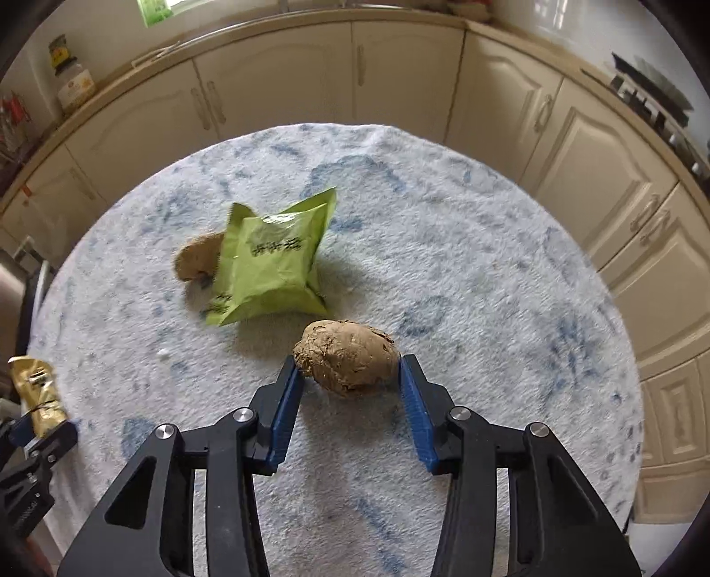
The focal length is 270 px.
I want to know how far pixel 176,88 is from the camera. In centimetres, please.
44.3
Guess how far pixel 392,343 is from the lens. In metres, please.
0.121
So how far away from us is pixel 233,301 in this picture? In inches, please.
5.1
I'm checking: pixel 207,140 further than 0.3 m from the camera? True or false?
True.
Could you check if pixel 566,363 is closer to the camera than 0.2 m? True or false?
True.
